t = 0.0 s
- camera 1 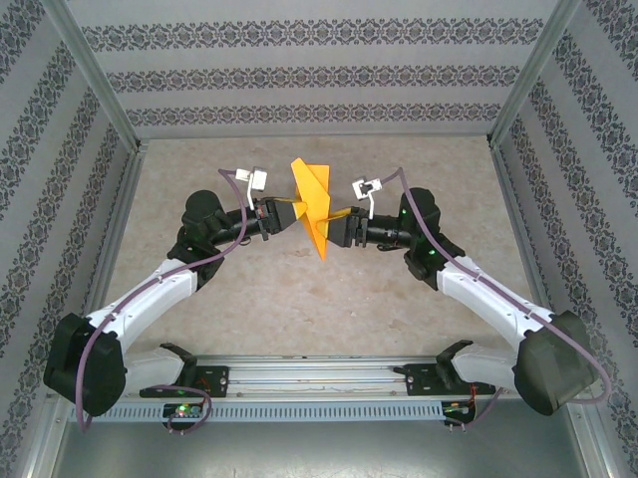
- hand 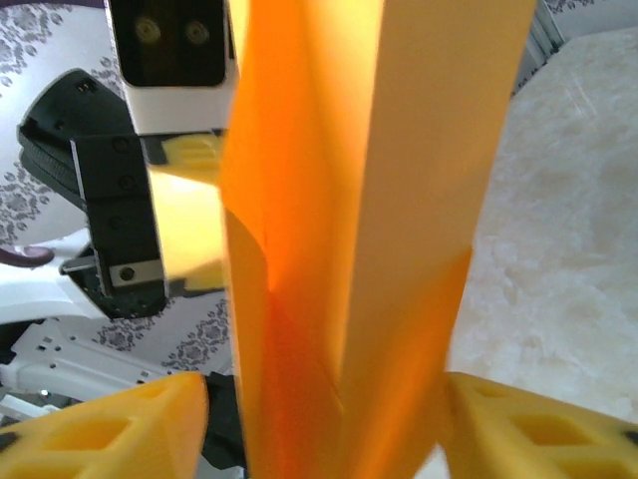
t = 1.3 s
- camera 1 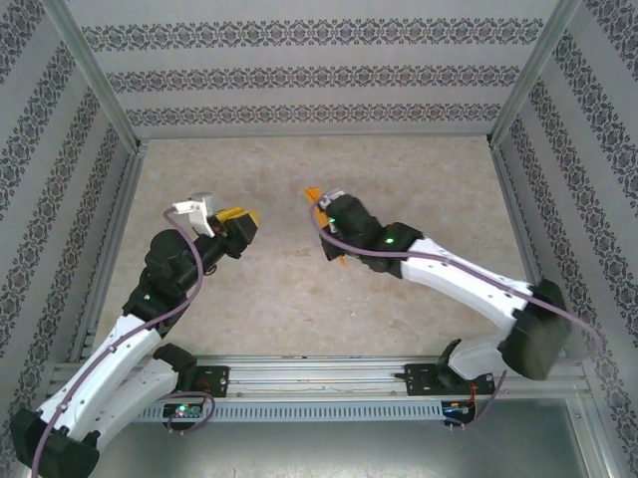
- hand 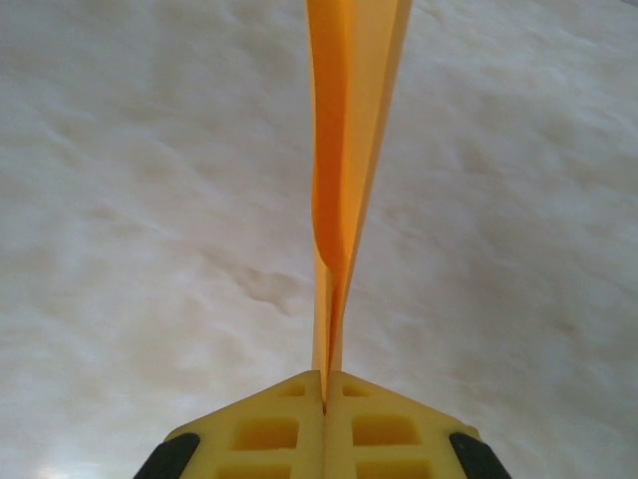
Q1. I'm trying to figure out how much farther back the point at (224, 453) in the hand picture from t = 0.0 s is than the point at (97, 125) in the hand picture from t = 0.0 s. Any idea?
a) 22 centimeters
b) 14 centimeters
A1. a

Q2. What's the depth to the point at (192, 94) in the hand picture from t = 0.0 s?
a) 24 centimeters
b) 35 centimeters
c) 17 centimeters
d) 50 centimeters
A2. c

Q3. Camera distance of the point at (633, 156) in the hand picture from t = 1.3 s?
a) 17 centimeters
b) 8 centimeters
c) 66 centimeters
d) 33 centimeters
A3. d

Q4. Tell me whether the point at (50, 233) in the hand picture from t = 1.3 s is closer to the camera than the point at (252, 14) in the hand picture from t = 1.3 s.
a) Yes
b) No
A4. a

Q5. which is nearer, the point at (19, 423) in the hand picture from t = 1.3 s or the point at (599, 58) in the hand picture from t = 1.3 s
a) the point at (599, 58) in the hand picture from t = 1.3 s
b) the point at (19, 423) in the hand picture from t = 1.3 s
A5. b

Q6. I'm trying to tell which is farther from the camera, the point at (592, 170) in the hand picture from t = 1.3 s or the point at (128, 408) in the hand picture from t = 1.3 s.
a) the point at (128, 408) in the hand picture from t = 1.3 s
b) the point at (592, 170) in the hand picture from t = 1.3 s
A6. b

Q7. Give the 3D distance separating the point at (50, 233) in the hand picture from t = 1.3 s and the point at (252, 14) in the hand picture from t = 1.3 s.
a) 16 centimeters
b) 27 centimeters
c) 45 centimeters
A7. b

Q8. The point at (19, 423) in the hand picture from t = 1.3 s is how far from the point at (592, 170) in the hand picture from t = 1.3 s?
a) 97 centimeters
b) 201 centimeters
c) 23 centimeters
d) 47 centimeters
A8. d

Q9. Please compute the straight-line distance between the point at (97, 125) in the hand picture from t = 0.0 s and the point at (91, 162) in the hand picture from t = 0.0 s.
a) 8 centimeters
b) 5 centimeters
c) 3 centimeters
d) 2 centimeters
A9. a

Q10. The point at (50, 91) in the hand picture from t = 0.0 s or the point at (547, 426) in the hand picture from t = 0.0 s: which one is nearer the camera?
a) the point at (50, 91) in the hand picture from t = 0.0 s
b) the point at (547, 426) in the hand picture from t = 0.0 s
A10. b

